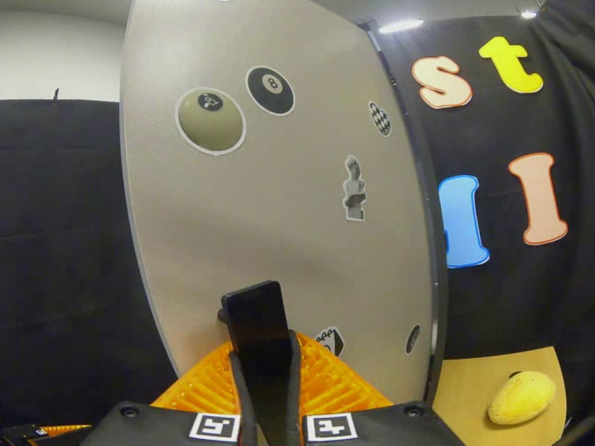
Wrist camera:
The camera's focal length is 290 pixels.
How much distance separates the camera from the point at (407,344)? Roughly 0.305 metres from the viewpoint.
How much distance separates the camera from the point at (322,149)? Roughly 0.211 metres from the viewpoint.
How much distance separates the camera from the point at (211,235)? Roughly 0.132 metres from the viewpoint.
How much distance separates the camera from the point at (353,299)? Roughly 0.221 metres from the viewpoint.
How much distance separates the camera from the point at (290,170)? Roughly 0.180 metres from the viewpoint.
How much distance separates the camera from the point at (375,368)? Roughly 0.250 metres from the viewpoint.
